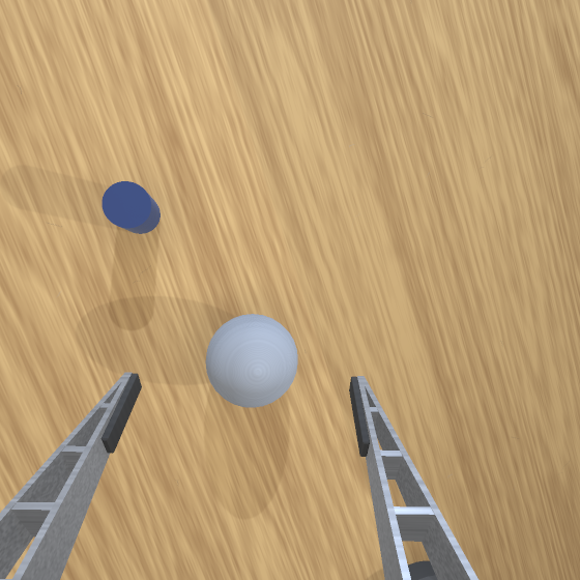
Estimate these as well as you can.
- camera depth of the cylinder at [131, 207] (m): 0.24
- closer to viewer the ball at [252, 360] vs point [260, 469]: ball at [252, 360]
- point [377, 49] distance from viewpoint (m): 0.31
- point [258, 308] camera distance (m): 0.31
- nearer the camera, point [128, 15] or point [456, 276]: point [128, 15]
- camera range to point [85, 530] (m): 0.29
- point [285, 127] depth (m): 0.30
